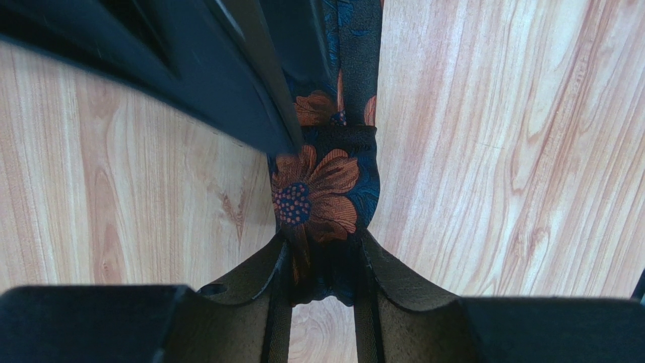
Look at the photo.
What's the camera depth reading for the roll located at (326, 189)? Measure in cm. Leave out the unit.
12.0

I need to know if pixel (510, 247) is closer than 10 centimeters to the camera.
no

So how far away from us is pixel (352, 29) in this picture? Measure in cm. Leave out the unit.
12.0

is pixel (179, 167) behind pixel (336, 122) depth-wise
yes

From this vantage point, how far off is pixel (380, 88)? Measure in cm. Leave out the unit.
13.7

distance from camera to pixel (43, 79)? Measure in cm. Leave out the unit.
13.7

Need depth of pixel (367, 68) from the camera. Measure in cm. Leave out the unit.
12.5

